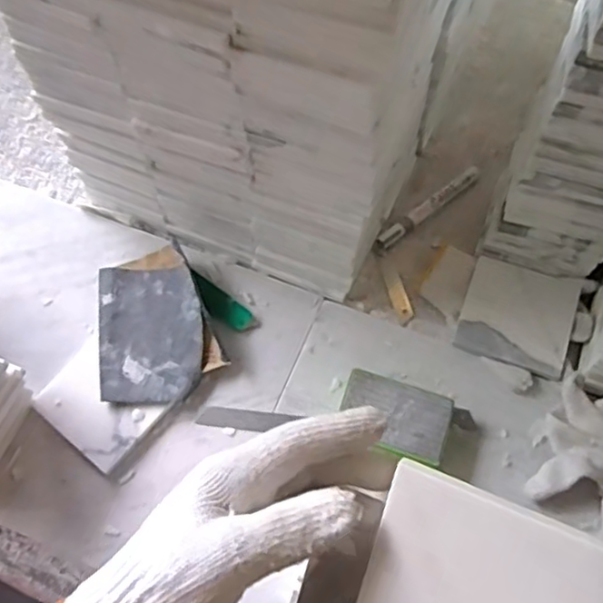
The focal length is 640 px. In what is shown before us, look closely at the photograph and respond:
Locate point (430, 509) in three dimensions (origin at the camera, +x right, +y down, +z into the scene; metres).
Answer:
(0.058, 0.095, 0.292)

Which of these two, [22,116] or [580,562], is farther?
[22,116]

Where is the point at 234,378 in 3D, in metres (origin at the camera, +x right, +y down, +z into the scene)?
(-0.063, 0.072, 0.604)

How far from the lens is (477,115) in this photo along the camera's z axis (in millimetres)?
744

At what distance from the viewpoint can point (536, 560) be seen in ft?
0.896

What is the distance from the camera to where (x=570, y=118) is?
1.525 feet

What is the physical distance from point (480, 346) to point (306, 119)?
0.281 metres

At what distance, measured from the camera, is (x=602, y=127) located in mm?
463

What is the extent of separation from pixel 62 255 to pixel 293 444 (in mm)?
448

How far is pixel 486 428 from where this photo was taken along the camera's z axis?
58.1 cm

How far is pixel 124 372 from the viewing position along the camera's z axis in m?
0.596

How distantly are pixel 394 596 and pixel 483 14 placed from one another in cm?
74.7

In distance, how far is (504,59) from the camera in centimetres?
81.5

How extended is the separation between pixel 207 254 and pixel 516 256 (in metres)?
0.317

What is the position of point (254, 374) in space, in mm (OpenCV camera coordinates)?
(-44, 69, 608)

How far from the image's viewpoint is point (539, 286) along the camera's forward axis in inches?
25.03

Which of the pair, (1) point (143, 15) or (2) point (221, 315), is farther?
(2) point (221, 315)

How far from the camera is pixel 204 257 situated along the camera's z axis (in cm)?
67.1

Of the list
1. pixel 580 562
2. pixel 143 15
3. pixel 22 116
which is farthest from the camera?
pixel 22 116

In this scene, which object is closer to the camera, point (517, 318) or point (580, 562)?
point (580, 562)

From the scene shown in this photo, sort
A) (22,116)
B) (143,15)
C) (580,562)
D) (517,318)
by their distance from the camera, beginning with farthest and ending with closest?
1. (22,116)
2. (517,318)
3. (143,15)
4. (580,562)

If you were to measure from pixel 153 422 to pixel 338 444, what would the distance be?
0.306 metres

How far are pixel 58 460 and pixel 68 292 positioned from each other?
17.0 cm
